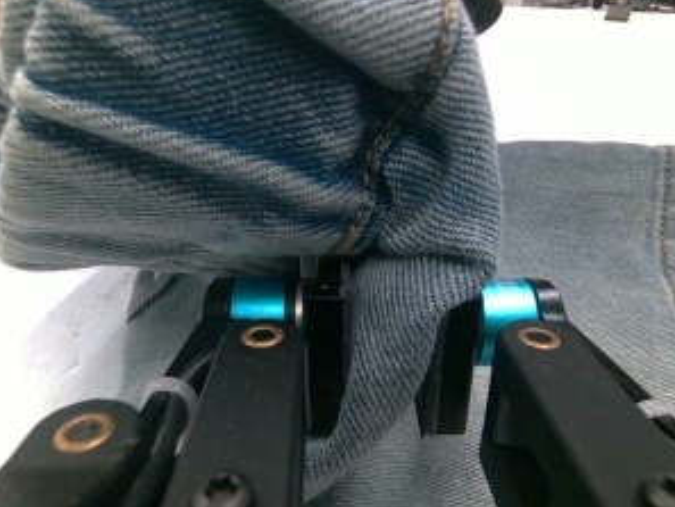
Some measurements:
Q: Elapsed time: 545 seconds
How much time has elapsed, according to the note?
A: 545 seconds
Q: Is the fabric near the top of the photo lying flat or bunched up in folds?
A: It is bunched up in folds.
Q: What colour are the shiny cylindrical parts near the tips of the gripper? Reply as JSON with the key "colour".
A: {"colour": "turquoise blue"}
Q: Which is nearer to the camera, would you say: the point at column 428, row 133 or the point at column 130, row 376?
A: the point at column 428, row 133
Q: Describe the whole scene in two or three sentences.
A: A black robotic gripper with bright blue parts reaches in from the bottom of the photo, with blue denim between its jaws. Part of the denim is bunched up above the gripper, and more of it lies spread out behind. The surface underneath is white.
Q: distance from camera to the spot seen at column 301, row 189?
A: 8.1 centimeters
